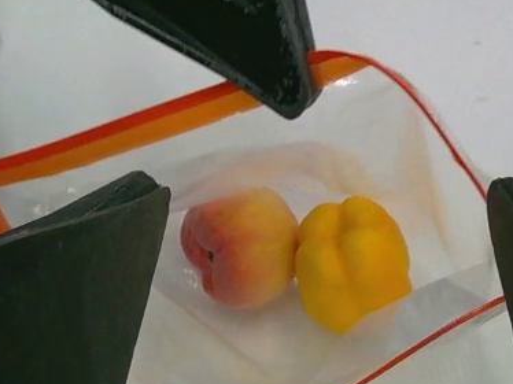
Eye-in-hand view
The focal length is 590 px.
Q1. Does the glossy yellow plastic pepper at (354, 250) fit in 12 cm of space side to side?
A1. Yep

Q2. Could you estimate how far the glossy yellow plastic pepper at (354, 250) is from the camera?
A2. 13.5 in

